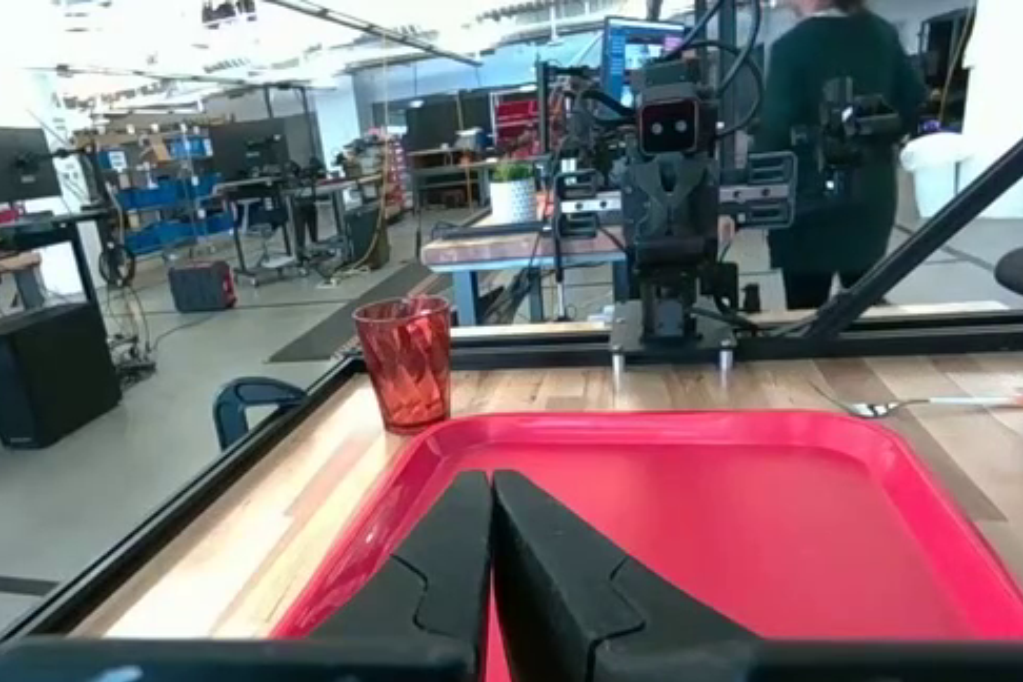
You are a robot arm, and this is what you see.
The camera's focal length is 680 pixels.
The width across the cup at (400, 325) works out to 74 millimeters.
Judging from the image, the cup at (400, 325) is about 125 millimeters long.
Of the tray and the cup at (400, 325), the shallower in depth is the tray.
